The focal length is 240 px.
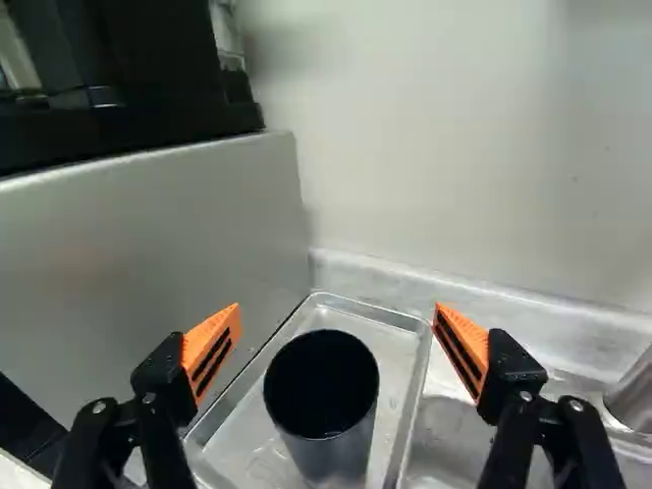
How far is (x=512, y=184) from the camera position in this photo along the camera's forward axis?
0.323 metres

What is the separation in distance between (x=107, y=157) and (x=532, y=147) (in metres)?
0.435

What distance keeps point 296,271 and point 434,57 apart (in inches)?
14.02

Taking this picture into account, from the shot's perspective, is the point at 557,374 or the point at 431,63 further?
the point at 557,374

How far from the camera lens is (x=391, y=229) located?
0.430 meters

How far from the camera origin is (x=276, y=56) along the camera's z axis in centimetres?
37.4

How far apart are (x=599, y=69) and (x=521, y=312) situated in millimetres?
312

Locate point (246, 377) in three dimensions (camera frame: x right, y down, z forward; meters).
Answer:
(-0.125, 0.174, 0.345)

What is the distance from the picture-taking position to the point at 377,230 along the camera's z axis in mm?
443

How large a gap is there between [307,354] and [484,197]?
31.8cm

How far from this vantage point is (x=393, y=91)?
331 mm

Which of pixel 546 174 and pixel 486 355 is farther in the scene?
pixel 546 174

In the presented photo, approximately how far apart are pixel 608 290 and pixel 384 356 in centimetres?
33.0

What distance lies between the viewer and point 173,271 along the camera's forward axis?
22.8 centimetres

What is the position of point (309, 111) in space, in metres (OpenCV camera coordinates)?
(-0.041, -0.232, 0.393)

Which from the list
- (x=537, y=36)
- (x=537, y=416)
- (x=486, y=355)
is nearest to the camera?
(x=537, y=416)

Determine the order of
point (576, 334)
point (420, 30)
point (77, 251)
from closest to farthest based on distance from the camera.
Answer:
1. point (77, 251)
2. point (420, 30)
3. point (576, 334)

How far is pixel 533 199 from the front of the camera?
0.320m

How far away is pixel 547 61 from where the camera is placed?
0.254 meters

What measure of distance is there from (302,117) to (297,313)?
338 millimetres

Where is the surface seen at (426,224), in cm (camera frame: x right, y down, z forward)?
(15.1, -4.9, 40.0)

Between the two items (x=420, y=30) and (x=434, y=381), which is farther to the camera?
(x=434, y=381)

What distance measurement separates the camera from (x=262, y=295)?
352 millimetres
